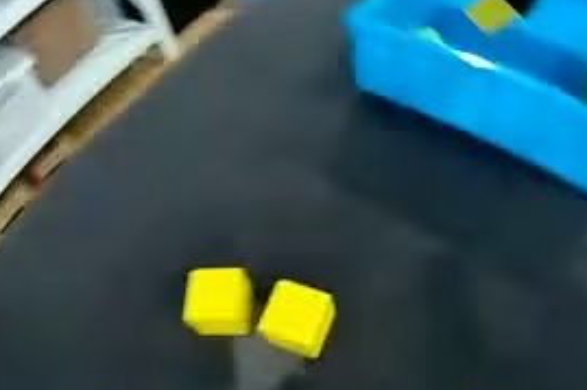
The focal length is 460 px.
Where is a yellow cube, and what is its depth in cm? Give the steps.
Position in the image: (300, 312)
Edge pixels: (286, 347), (309, 288)
Apparent span = √((309 - 286)² + (347 - 288)²) = 63 px
True span ≈ 3.4 cm
Depth = focal length · true span / apparent span = 460 · 3.4 / 63 = 24.8 cm
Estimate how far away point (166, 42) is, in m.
1.519
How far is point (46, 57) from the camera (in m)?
1.310
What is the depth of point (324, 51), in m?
0.387
